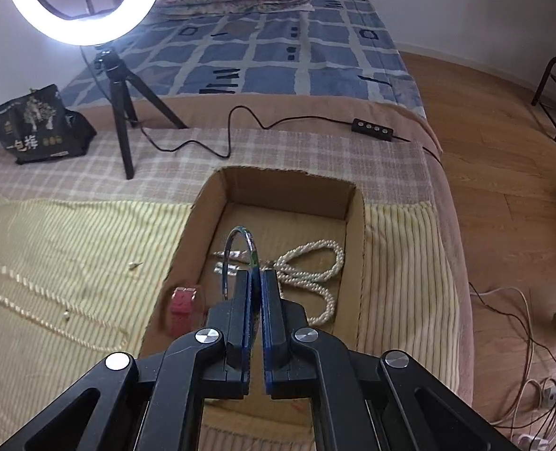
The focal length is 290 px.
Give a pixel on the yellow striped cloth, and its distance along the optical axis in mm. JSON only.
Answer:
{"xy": [40, 248], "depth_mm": 340}

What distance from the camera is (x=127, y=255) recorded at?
0.337 meters

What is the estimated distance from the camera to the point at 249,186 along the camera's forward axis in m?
0.341

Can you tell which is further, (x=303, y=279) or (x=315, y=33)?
(x=315, y=33)

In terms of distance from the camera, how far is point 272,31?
2.385 ft

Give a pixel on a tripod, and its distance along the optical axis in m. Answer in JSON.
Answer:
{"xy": [119, 116], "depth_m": 0.361}

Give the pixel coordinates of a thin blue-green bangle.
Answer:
[235,239]

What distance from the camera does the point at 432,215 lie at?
1.120 ft

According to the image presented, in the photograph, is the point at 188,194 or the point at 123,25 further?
the point at 188,194

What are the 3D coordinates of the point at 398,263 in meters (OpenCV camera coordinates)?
(0.140, 0.045, 0.316)

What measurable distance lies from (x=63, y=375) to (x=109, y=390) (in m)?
0.328

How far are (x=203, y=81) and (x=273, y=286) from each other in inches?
23.62

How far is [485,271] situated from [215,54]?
934 millimetres

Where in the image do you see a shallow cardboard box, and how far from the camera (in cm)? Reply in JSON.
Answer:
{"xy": [349, 215], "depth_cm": 33.0}

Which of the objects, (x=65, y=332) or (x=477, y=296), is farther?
(x=477, y=296)

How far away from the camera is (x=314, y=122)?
18.05 inches

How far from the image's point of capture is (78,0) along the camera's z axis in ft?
1.872

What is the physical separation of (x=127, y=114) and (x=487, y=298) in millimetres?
929

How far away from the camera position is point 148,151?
0.437 metres

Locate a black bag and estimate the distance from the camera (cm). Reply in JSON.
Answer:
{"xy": [35, 125], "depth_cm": 38.6}

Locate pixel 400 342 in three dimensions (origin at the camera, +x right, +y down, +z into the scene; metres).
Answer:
(0.130, 0.125, 0.270)

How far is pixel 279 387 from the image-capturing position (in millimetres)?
70
